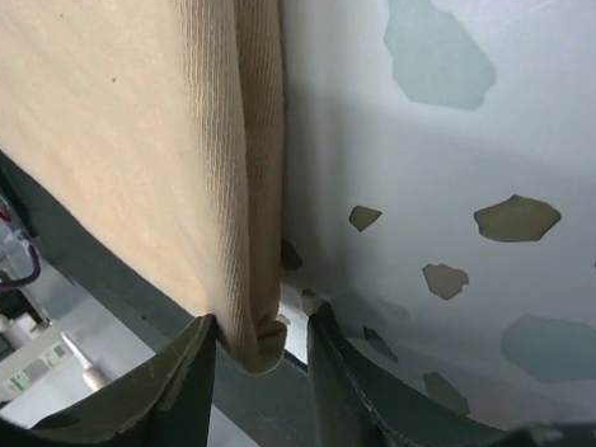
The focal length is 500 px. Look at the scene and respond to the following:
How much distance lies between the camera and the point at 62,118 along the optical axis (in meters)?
0.170

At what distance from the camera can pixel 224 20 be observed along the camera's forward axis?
8.7cm

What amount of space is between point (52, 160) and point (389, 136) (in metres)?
0.159

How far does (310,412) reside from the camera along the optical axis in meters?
0.188

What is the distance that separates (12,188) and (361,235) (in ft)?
1.103

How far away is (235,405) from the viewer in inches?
10.16

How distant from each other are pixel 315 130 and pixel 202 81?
24 mm

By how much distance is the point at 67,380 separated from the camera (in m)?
0.828

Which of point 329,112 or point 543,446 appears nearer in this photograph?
point 543,446

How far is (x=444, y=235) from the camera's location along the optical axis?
92 mm

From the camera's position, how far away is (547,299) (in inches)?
3.31

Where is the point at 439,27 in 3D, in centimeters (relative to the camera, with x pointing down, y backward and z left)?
(-2.6, -7.1, -1.9)

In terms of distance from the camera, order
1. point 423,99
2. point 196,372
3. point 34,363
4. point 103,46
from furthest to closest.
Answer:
point 34,363 → point 103,46 → point 196,372 → point 423,99

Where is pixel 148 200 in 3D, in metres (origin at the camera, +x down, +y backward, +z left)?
(-0.007, -0.155, 0.047)

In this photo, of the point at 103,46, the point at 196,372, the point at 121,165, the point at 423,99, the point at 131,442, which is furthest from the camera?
the point at 121,165

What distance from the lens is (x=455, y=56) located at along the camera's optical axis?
72 millimetres

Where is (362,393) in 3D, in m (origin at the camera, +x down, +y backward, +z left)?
(0.029, -0.084, -0.011)

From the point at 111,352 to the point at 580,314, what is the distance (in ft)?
1.624

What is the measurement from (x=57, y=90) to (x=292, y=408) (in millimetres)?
145

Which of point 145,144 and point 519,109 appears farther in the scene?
point 145,144

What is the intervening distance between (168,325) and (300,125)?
7.59 inches

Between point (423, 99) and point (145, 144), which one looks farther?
point (145, 144)

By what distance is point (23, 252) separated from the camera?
1.688 feet
